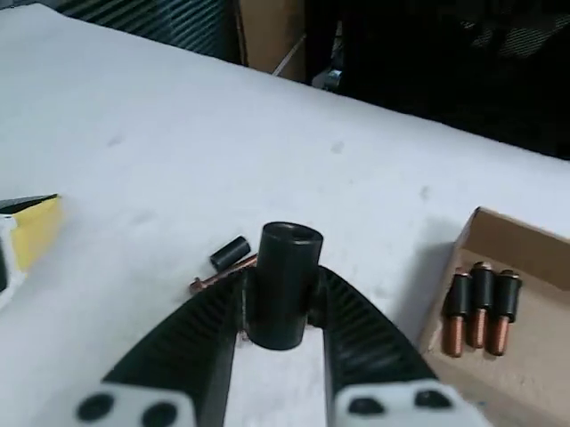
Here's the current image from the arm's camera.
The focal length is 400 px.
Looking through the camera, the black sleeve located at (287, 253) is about 4.9 inches away.
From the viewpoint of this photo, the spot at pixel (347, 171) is 17.1 inches away.
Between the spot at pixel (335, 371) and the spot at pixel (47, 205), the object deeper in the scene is the spot at pixel (47, 205).
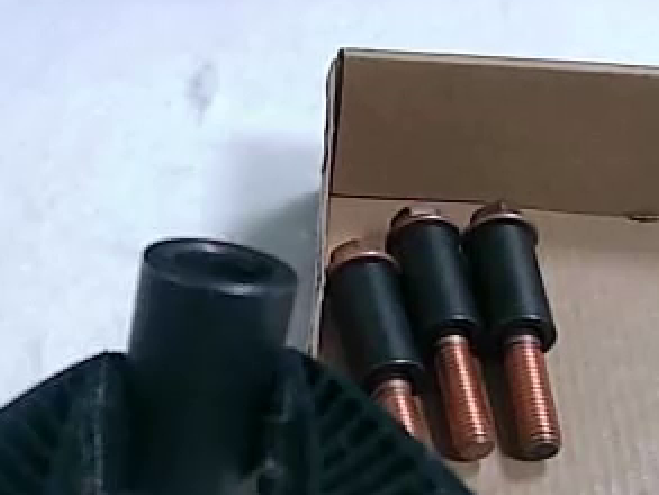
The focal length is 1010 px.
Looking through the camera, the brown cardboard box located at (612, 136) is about 11.2 inches away.
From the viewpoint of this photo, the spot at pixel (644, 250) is 11.6 inches away.
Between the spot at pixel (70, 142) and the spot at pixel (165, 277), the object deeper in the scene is the spot at pixel (70, 142).
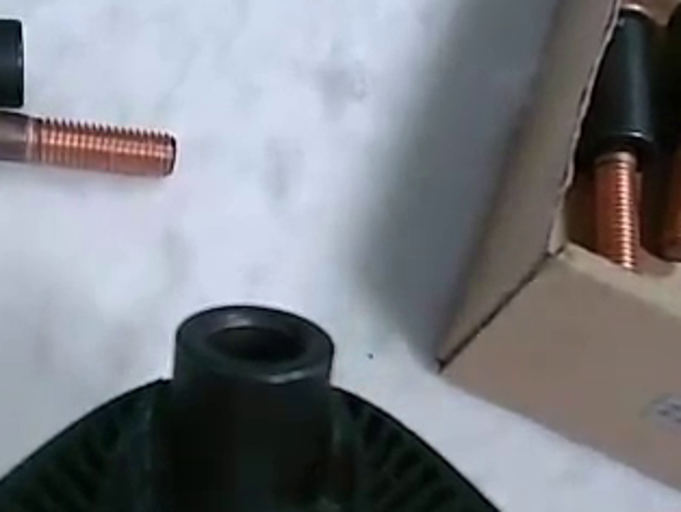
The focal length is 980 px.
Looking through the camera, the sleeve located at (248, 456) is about 4.6 inches away.
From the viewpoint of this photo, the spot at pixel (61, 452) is 4.5 inches away.
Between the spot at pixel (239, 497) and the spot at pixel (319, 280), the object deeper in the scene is the spot at pixel (319, 280).
